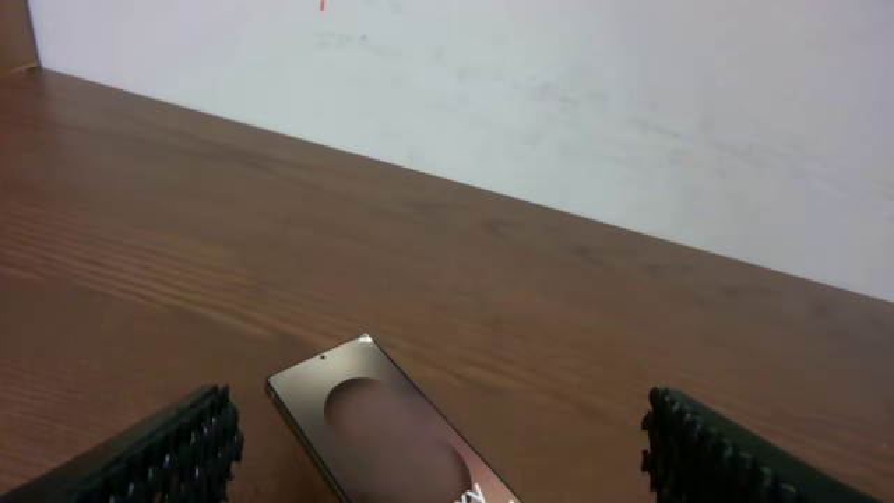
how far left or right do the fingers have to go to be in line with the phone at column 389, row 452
3.4 cm to the left

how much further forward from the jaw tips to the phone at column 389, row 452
10.7 cm

